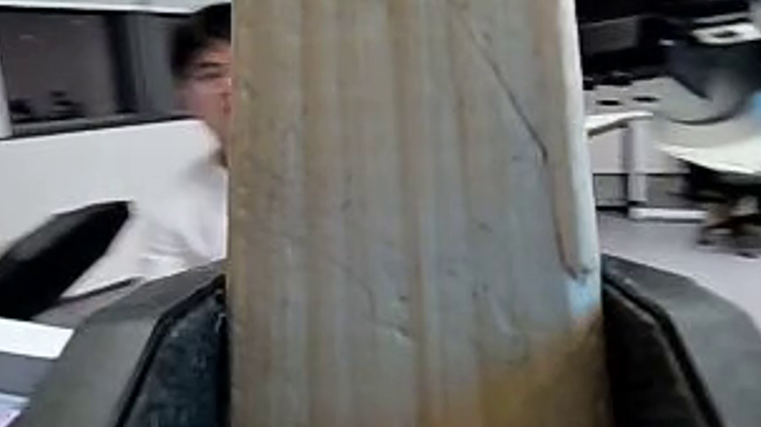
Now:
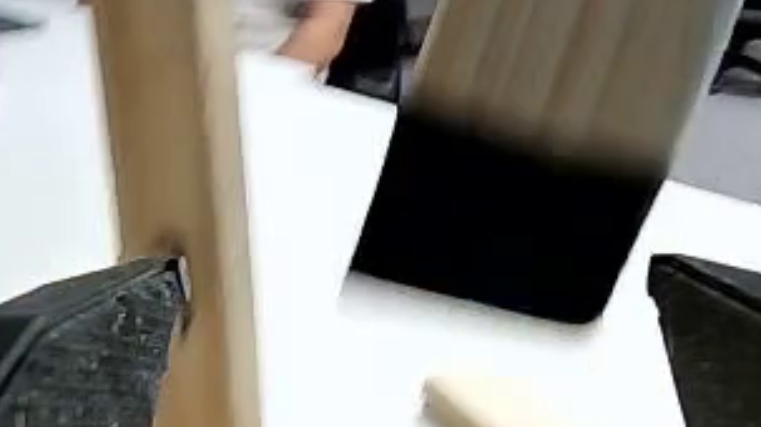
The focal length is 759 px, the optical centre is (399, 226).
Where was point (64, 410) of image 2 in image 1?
on the gripper
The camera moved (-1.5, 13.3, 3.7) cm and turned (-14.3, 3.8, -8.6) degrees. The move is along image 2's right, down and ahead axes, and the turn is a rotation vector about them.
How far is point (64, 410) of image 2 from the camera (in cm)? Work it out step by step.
Same point in image 1: it moves with the camera, so can't triangulate
Estimated depth ≈ 6.9 cm
